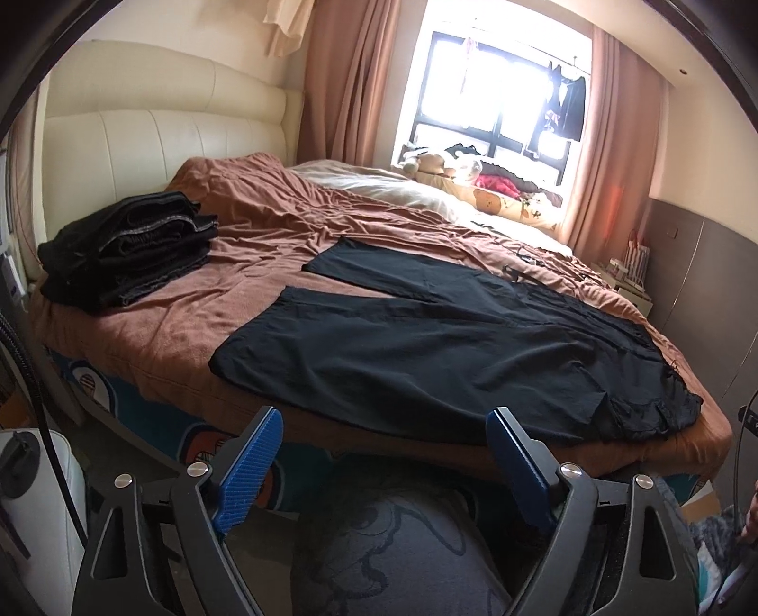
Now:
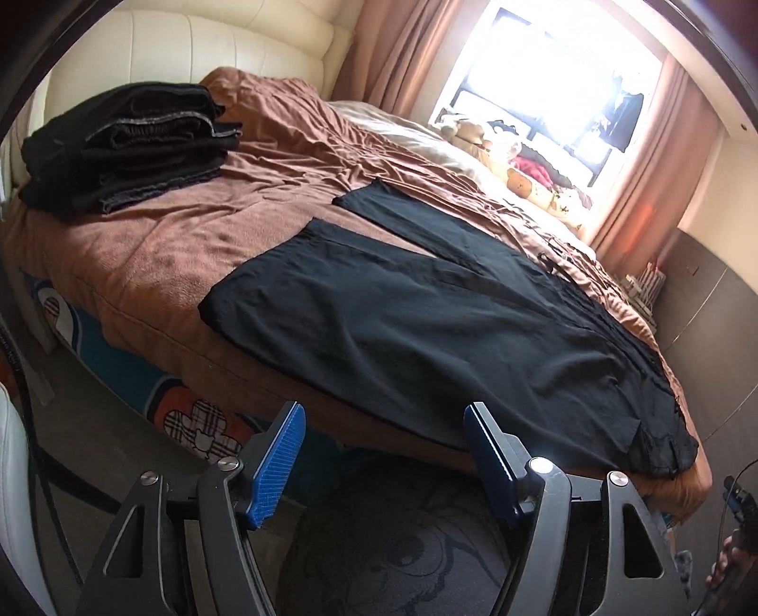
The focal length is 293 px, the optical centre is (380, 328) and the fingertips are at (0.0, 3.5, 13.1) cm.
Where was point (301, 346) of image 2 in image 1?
[277, 379]
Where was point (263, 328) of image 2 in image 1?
[251, 371]
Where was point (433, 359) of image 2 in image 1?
[379, 376]
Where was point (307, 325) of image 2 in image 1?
[280, 366]
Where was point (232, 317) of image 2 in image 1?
[231, 367]
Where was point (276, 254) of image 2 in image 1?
[258, 321]
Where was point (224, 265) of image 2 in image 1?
[222, 335]
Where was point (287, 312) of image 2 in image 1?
[267, 359]
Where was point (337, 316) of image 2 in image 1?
[300, 357]
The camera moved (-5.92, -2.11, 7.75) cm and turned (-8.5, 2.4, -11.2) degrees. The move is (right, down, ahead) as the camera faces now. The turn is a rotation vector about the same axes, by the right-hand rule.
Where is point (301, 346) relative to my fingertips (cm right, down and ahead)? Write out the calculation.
Same point in image 1: (277, 379)
Lens distortion: too large to triangulate
Depth by eye ~ 16.9 cm
Right of the camera = (x - centre x) * depth / focal length = (301 - 380) * 16.9 / 293 = -4.6 cm
Down from the camera = (y - centre y) * depth / focal length = (346 - 328) * 16.9 / 293 = 1.0 cm
Offset = (right, down, depth) - fingertips = (-4.6, 1.0, 16.9) - (0.0, 3.5, 13.1) = (-4.6, -2.5, 3.8) cm
Would the fingertips close on that exact spot? no
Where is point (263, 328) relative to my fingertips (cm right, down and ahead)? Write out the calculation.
Same point in image 1: (251, 371)
Lens distortion: too large to triangulate
Depth by eye ~ 16.5 cm
Right of the camera ~ -6.9 cm
Down from the camera ~ 0.0 cm
Offset = (right, down, depth) - fingertips = (-6.9, 0.0, 16.5) - (0.0, 3.5, 13.1) = (-6.9, -3.5, 3.4) cm
Would the fingertips close on that exact spot? no
